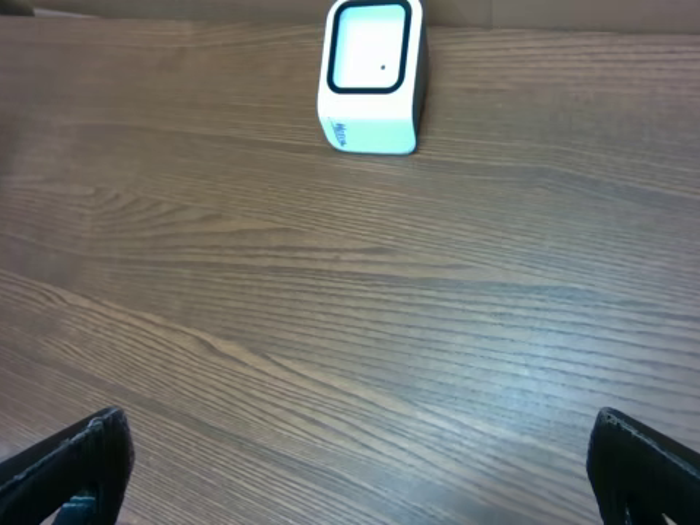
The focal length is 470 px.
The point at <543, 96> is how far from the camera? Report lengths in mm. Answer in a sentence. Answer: In this image, the depth of the point at <543, 96> is roughly 434 mm.
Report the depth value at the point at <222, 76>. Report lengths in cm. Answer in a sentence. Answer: The depth of the point at <222, 76> is 56.9 cm.
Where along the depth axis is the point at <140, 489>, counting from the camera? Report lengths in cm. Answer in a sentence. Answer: Along the camera's viewing axis, the point at <140, 489> is 41.8 cm out.
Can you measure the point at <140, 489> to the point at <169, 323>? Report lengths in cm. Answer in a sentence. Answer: distance from the point at <140, 489> to the point at <169, 323> is roughly 14.9 cm
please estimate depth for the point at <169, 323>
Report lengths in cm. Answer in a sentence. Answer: From the lens, the point at <169, 323> is about 46.8 cm away.
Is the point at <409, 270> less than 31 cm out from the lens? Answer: nope
